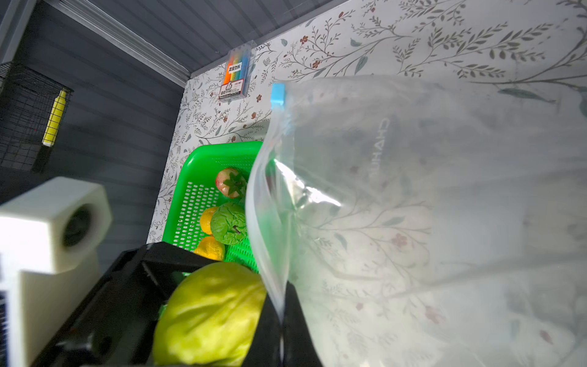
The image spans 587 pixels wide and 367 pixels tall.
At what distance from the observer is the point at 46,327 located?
10.4cm

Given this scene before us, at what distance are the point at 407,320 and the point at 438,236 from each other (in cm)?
9.5

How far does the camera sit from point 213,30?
1.850 ft

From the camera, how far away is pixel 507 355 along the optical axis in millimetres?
182

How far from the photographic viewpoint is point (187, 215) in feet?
1.38

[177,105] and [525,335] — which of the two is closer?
[525,335]

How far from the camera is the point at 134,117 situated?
65.8cm

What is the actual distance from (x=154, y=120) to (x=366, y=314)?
0.78m

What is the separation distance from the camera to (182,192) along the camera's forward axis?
413 mm

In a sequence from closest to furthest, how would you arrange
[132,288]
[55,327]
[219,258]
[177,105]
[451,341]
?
[55,327] → [132,288] → [451,341] → [219,258] → [177,105]

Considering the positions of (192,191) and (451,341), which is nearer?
(451,341)

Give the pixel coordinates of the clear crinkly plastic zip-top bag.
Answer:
[429, 206]

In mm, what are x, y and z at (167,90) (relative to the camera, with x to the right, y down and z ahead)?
(-411, -292, 734)

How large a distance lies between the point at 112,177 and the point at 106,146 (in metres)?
0.09

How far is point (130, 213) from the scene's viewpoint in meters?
0.66

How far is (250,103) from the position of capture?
19.26 inches

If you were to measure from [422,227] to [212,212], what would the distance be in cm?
34.4

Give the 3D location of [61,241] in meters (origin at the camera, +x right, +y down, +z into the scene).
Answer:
(-0.096, 0.026, 0.089)
